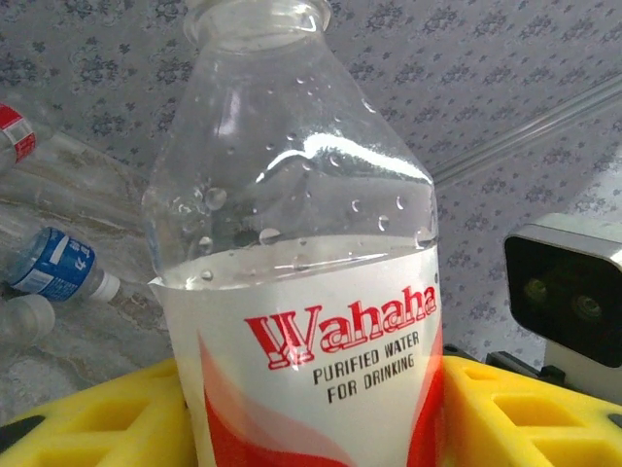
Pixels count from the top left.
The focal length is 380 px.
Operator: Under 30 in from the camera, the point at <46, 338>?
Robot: Yes.
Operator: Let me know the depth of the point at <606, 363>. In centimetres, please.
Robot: 13 cm.
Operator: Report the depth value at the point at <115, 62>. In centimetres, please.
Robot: 46 cm.
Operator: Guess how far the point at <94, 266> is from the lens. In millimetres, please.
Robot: 385 mm.
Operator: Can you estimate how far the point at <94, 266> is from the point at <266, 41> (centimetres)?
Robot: 38 cm.
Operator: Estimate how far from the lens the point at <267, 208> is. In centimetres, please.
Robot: 7 cm.
